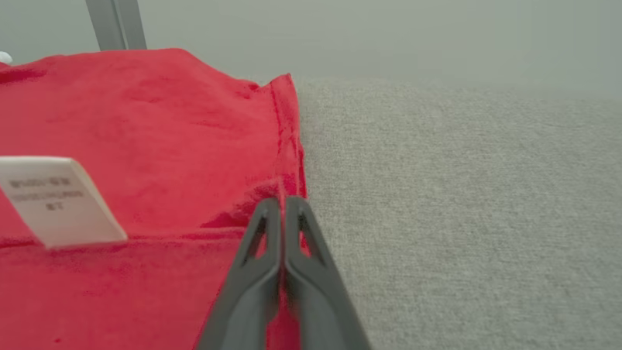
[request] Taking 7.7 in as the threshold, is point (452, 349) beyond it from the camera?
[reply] No
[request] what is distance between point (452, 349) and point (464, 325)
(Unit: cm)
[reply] 1.1 cm
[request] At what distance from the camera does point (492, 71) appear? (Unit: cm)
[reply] 63.1 cm
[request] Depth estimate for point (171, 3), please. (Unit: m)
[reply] 0.544 m
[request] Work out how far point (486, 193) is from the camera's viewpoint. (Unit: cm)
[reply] 19.9 cm
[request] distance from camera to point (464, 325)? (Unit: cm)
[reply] 14.0 cm
